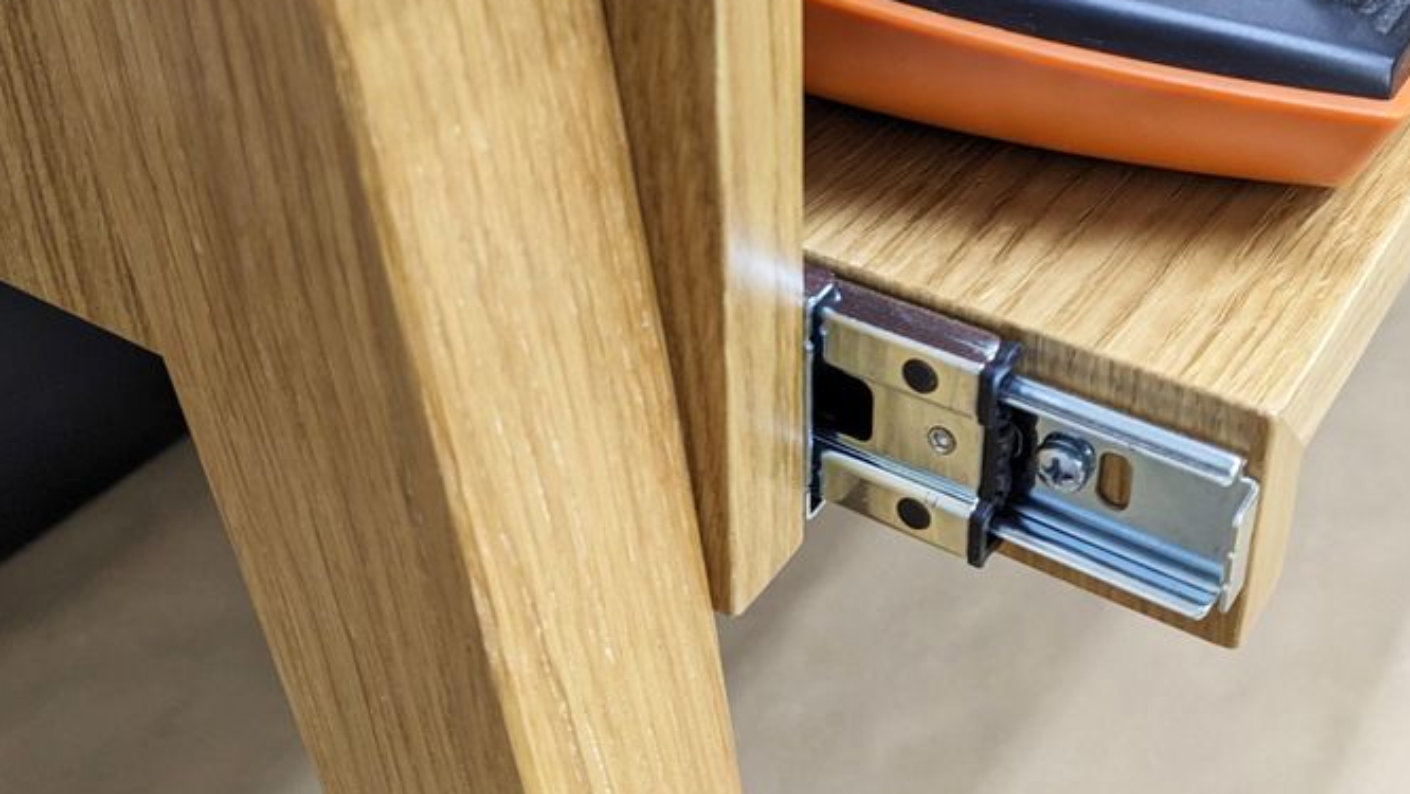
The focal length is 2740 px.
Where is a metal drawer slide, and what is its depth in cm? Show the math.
Location: (1010, 456)
Endpoints: (807, 354), (1248, 564)
Apparent span = sqrt((1248 - 807)^2 + (564 - 354)^2) = 488 px
Actual span ≈ 10.3 cm
Distance from the camera = focal length * actual span / apparent span = 2740 * 10.3 / 488 = 57.8 cm
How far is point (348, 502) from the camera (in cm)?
51.8
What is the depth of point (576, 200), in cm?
51.1
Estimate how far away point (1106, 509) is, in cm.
57.8
